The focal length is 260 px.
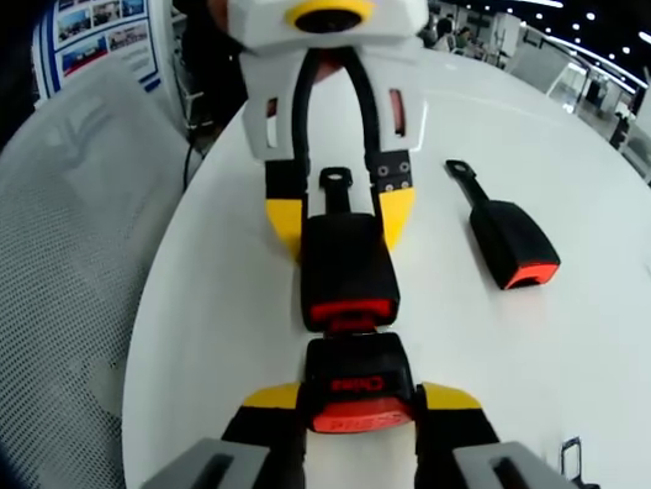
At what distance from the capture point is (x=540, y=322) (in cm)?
12.8

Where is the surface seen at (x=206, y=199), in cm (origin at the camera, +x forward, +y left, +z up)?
(22.7, 11.3, 4.4)

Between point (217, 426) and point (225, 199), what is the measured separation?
182 millimetres

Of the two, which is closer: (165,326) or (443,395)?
(443,395)

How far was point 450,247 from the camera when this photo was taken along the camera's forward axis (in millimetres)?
175

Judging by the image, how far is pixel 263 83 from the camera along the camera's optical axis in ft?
0.381

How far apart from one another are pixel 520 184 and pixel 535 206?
38 mm

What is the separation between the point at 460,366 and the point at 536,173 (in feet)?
0.951

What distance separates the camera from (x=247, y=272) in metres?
0.170

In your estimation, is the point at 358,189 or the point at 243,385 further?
the point at 358,189

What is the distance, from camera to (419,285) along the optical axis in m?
0.156

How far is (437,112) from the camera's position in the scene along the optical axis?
0.352 m

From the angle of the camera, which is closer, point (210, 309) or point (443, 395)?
point (443, 395)

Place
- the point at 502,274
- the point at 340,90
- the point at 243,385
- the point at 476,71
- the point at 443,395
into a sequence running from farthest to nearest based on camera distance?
1. the point at 476,71
2. the point at 340,90
3. the point at 502,274
4. the point at 243,385
5. the point at 443,395

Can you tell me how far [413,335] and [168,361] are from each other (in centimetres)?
15.2

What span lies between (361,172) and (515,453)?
0.234 metres

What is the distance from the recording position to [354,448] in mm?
98

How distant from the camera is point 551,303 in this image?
0.448 ft

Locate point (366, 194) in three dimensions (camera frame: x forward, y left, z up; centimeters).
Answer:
(21.5, -3.4, 4.2)

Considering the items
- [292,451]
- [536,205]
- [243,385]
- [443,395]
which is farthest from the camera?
[536,205]

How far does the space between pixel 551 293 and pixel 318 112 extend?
352 mm

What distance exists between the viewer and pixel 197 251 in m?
0.186

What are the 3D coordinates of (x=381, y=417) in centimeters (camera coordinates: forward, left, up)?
(9.2, -2.3, -7.4)
